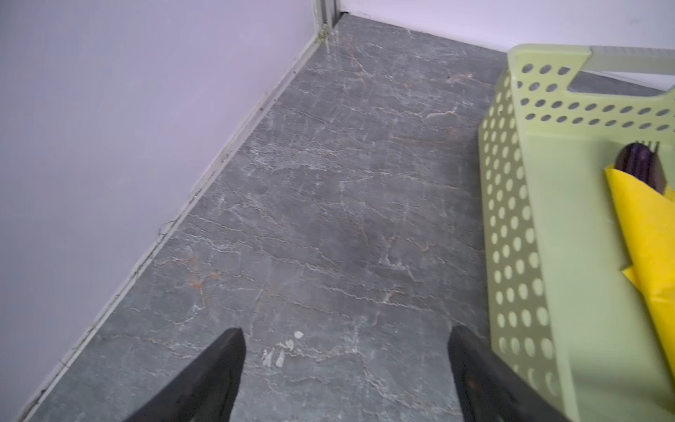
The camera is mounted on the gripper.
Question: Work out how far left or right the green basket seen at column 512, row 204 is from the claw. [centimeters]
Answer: 12.7 cm to the right

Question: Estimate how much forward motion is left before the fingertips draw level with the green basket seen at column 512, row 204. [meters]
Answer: 0.093 m

